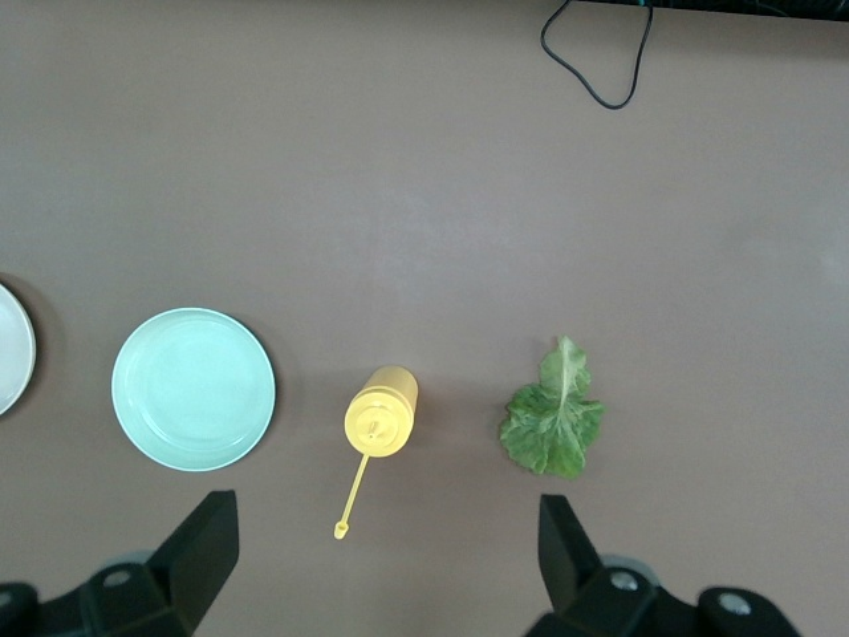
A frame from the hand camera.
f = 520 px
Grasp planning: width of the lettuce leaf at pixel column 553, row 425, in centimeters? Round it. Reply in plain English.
The real-world width of the lettuce leaf at pixel column 553, row 425 is close to 11 centimeters.

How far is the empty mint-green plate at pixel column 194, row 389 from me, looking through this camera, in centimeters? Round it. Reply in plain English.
The depth of the empty mint-green plate at pixel column 194, row 389 is 63 centimeters.

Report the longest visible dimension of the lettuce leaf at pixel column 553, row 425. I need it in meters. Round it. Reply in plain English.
Lengthwise, the lettuce leaf at pixel column 553, row 425 comes in at around 0.16 meters.

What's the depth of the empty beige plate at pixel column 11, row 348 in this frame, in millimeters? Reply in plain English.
From the lens, the empty beige plate at pixel column 11, row 348 is about 630 millimeters away.

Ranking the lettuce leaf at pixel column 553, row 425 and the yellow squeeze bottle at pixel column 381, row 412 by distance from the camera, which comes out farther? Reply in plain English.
Depth comparison of the lettuce leaf at pixel column 553, row 425 and the yellow squeeze bottle at pixel column 381, row 412: the farther is the lettuce leaf.

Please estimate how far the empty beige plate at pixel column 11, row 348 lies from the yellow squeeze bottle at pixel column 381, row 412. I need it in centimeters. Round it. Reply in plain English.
The vector from the empty beige plate at pixel column 11, row 348 to the yellow squeeze bottle at pixel column 381, row 412 has a length of 51 centimeters.

